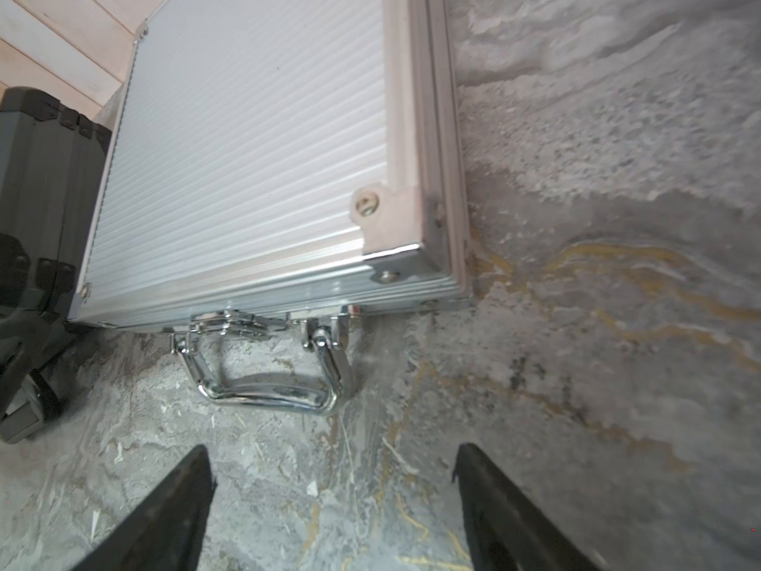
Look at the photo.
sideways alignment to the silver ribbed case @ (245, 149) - Left by 39 mm.
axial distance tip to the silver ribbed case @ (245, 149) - 77 mm.
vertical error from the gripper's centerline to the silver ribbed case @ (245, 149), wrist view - Up by 75 mm.
